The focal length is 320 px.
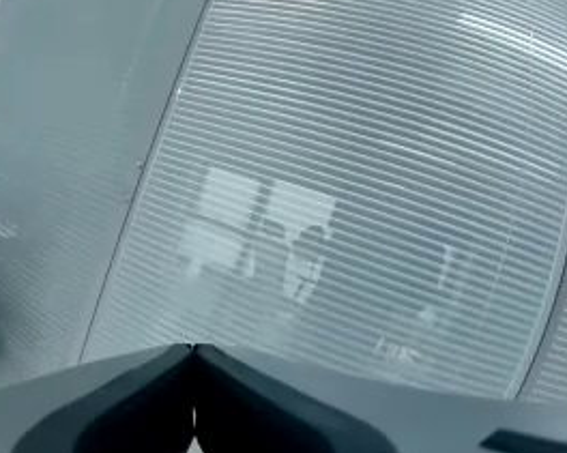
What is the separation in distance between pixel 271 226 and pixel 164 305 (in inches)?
13.45

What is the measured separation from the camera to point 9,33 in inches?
33.36

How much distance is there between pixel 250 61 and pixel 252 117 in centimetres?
16.1

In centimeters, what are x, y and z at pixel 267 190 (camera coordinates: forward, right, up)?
(78.0, -3.7, 8.7)

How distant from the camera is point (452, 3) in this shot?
2.508 ft

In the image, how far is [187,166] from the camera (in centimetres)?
79.2

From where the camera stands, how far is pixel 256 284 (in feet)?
2.54

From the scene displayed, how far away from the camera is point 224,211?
78.5cm

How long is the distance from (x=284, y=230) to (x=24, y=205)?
0.83m

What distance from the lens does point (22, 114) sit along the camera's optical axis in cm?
83.1

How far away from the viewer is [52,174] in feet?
2.69

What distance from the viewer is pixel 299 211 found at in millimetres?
775

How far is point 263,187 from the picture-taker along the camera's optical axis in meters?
0.78

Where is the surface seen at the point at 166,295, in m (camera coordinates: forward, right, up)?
(0.786, -0.290, -0.182)

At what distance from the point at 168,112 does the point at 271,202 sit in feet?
1.23

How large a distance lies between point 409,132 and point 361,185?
17.4cm

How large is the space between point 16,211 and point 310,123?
0.96 meters

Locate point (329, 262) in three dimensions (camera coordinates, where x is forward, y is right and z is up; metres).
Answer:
(0.767, 0.106, -0.083)
